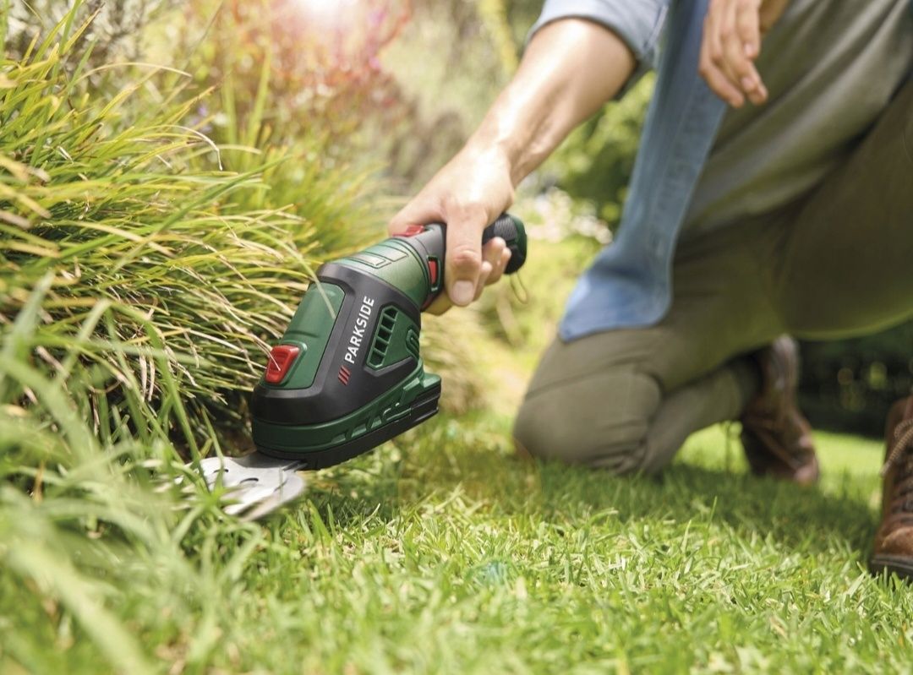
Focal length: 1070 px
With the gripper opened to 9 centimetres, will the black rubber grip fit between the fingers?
yes
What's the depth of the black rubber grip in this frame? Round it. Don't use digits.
ninety-three centimetres
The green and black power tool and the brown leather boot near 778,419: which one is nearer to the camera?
the green and black power tool
